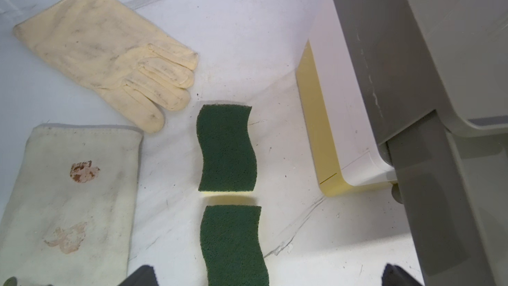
Nudging the glove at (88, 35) so it sits nearer the image's vertical centre line means moving it which way, left or right?
A. left
B. right
Answer: B
After rotating the image 360 degrees, is the sponge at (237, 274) on the right or left of the glove?
A. left
B. right
Answer: B
True or false: the sponge is not larger than the glove in real life?
A. false
B. true
Answer: B
To fill a windowsill from end to end, which would you need a smaller number of, the sponge or the glove?
A. the glove
B. the sponge
Answer: A
